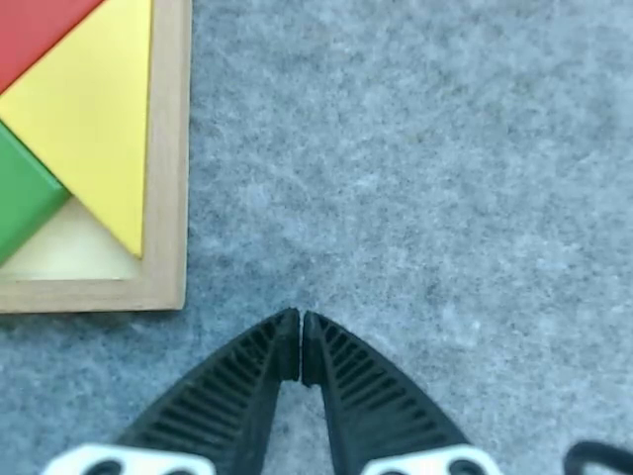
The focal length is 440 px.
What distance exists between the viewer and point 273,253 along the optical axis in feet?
0.458

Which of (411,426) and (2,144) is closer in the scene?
(411,426)

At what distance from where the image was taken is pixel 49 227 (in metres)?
0.139

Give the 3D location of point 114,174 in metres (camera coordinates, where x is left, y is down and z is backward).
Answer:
(0.064, -0.019, -0.134)

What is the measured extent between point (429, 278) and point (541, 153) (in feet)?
0.179

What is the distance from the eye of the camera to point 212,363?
4.01 inches

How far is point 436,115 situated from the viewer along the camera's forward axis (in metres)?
0.146

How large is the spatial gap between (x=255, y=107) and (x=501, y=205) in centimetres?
8.5

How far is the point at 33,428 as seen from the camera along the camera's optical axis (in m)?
0.132

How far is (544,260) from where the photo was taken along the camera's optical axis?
0.139 meters

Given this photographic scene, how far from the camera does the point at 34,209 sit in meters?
0.133

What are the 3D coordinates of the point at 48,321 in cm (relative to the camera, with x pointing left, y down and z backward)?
(8.6, 2.5, -13.7)

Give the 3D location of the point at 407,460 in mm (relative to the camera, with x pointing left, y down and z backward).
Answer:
(-13, 38, -76)

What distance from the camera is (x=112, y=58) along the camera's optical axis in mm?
140

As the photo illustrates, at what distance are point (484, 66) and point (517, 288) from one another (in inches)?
2.88

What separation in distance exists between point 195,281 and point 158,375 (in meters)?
0.030

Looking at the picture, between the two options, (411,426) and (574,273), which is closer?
(411,426)

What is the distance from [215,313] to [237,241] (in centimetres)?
2.3

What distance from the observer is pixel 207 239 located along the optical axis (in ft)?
0.461

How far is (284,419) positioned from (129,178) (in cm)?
8.5

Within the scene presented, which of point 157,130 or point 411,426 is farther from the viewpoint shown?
point 157,130
